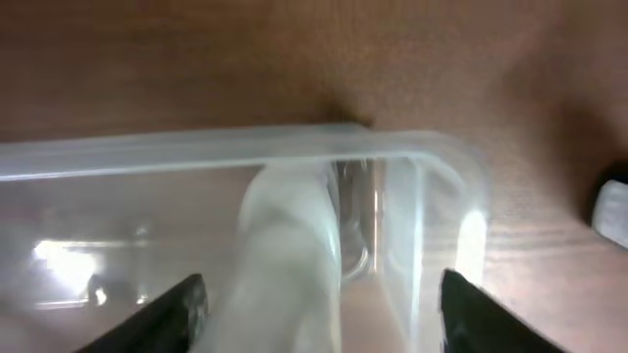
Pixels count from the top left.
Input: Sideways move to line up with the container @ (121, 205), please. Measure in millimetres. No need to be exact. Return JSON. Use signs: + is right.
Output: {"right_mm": -119}
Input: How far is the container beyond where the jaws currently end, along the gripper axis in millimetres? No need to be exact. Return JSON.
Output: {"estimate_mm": 98}
